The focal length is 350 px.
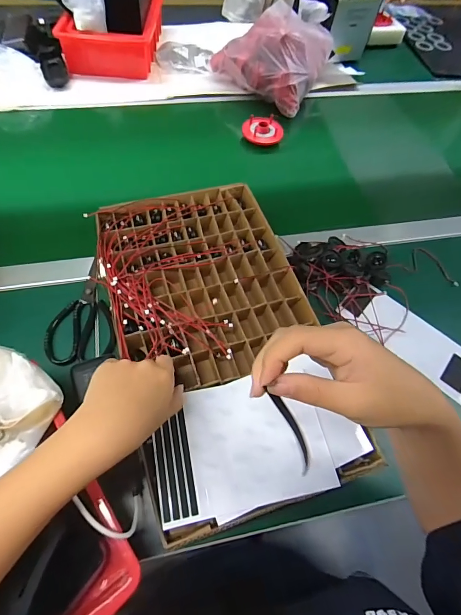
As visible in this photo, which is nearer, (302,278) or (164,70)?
(302,278)

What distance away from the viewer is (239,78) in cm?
75.2

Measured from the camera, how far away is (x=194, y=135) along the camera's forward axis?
0.903 m

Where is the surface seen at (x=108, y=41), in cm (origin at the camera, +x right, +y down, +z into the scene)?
(-26.8, -58.3, 71.8)

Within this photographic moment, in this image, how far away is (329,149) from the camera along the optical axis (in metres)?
0.735

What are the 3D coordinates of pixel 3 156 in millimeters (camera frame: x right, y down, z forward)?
(-534, -356, 779)

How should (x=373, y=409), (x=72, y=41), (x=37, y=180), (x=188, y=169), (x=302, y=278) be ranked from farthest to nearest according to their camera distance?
1. (x=188, y=169)
2. (x=37, y=180)
3. (x=72, y=41)
4. (x=302, y=278)
5. (x=373, y=409)

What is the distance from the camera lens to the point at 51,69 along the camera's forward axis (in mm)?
760

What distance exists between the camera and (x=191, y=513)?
1.176 feet

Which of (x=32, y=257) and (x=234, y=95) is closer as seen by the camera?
(x=234, y=95)

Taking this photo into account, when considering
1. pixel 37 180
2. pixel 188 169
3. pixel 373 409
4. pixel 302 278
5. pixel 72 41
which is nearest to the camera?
pixel 373 409

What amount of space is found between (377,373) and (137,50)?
0.843m

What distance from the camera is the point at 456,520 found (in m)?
0.313

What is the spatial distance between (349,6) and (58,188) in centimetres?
83.0

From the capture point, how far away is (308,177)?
0.783 metres

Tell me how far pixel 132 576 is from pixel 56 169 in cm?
88.6

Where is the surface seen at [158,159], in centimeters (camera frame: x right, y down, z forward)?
(-20.1, -41.3, 94.0)

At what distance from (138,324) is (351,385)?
0.286m

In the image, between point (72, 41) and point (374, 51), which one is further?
point (374, 51)

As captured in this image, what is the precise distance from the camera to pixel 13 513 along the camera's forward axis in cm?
24.8

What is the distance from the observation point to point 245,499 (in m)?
0.369

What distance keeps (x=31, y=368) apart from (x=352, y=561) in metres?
0.555

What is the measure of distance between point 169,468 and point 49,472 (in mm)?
140
